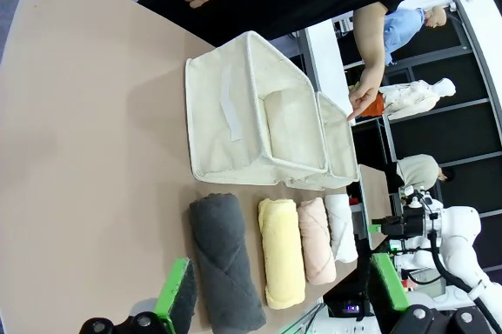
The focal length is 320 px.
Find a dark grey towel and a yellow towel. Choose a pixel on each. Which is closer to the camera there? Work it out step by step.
Dark grey towel: at (232, 301), depth ≈ 40.9 cm
Yellow towel: at (284, 290), depth ≈ 56.6 cm
Depths: 40.9 < 56.6
Closer to the camera: dark grey towel
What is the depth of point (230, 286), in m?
0.412
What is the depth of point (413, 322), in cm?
9.4
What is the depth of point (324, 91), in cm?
130.5
